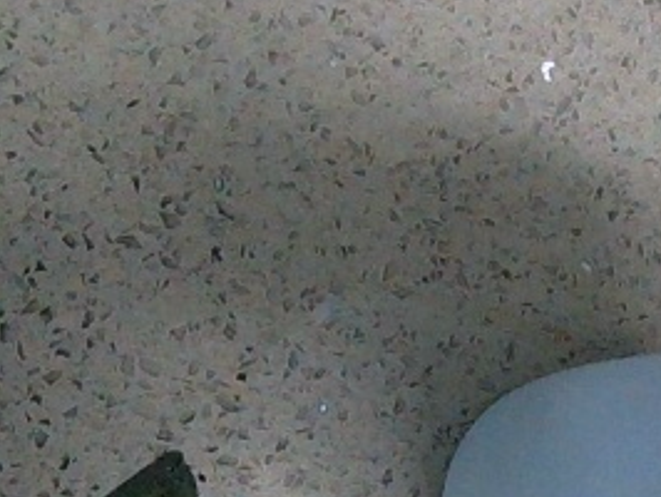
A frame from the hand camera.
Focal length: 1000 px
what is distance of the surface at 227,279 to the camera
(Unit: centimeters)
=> 18
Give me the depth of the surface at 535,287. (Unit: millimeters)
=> 198
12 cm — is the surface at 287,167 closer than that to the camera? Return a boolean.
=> false
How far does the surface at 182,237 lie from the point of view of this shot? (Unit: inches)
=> 7
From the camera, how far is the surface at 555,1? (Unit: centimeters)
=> 20
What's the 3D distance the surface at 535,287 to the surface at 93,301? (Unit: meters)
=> 0.08
